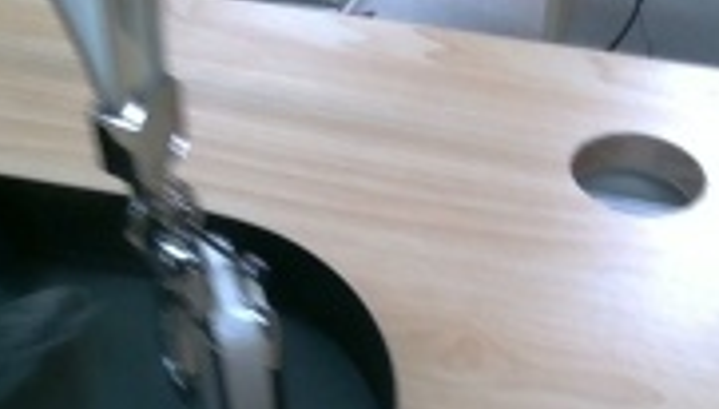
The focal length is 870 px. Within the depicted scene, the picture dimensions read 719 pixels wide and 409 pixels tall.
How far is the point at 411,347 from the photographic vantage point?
257 mm

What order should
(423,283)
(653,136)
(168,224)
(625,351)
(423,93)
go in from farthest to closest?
(423,93)
(653,136)
(423,283)
(625,351)
(168,224)

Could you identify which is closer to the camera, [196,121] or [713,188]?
[713,188]

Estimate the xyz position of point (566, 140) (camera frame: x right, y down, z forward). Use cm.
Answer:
(8.0, -2.4, 33.6)

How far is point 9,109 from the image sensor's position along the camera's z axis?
0.367m

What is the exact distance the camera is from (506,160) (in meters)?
0.326

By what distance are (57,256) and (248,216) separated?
6.4 cm

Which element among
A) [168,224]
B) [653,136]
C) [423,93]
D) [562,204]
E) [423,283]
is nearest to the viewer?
[168,224]

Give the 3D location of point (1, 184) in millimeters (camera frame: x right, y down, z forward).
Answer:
(-109, -6, 270)

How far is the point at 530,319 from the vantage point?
0.265 m

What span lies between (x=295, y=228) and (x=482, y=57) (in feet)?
0.438

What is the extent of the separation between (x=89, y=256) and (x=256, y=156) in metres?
0.079

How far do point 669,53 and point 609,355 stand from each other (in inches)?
60.95

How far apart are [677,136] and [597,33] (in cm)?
143.9

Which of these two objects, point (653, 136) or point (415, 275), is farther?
point (653, 136)

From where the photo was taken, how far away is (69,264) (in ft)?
0.924

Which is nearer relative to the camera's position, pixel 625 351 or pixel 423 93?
pixel 625 351

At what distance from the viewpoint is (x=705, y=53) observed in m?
1.669

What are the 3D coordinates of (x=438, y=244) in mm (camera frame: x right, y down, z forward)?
(27, 14, 292)

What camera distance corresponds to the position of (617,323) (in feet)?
0.858

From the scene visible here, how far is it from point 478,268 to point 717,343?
7.7 cm

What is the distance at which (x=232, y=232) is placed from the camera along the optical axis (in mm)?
253

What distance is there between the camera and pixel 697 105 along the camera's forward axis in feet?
1.158
